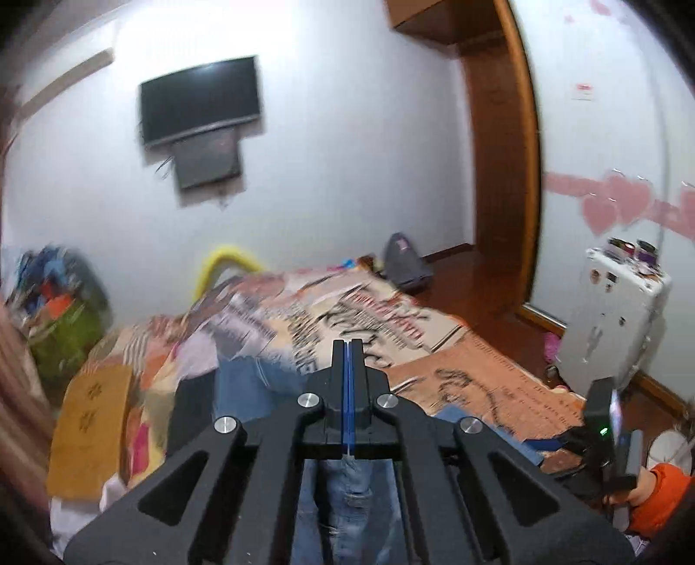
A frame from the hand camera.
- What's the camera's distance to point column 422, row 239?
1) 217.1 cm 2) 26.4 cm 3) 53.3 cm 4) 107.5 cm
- 1)
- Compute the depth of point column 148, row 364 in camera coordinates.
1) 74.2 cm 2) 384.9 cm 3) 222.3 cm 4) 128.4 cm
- 1)
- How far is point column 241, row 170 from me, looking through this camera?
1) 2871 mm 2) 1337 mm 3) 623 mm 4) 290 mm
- 2)
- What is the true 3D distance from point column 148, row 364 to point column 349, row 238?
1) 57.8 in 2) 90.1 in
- 1)
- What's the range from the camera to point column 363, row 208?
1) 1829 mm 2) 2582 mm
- 1)
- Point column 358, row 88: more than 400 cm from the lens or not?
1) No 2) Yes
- 1)
